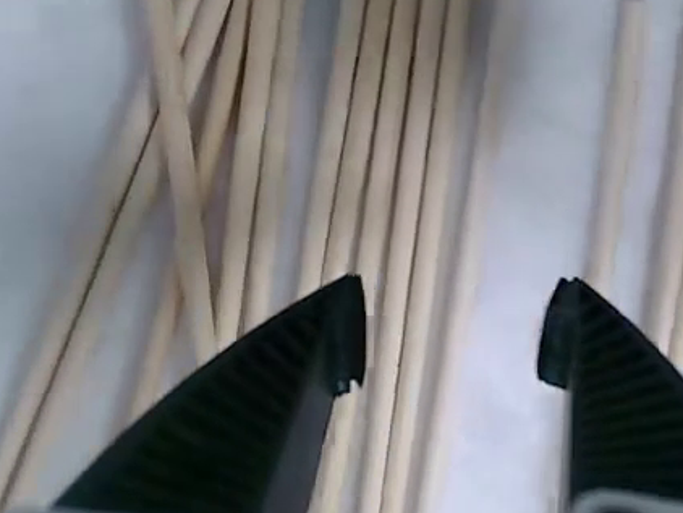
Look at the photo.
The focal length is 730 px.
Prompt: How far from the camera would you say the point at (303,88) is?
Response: 16.7 cm

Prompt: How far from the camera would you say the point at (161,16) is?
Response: 16.1 cm

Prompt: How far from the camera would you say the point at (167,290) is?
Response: 18.0 cm

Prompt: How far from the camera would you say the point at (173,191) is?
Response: 17.1 cm

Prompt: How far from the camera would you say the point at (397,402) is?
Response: 18.8 cm

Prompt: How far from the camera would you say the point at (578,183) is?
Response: 17.4 cm

